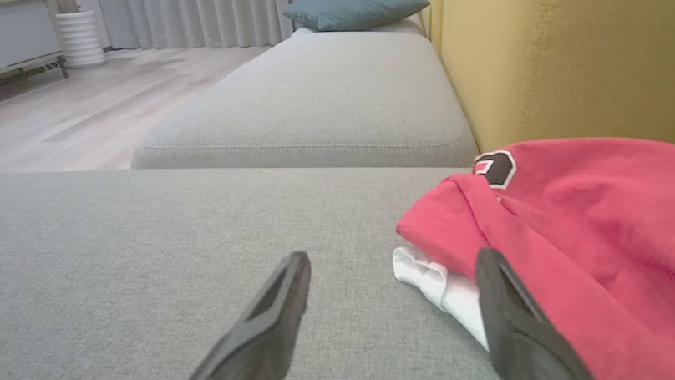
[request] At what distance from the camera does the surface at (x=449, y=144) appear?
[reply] 0.623 metres
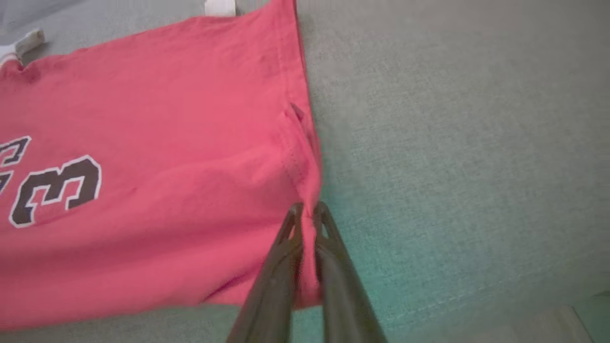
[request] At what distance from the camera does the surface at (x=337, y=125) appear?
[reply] 0.153 metres
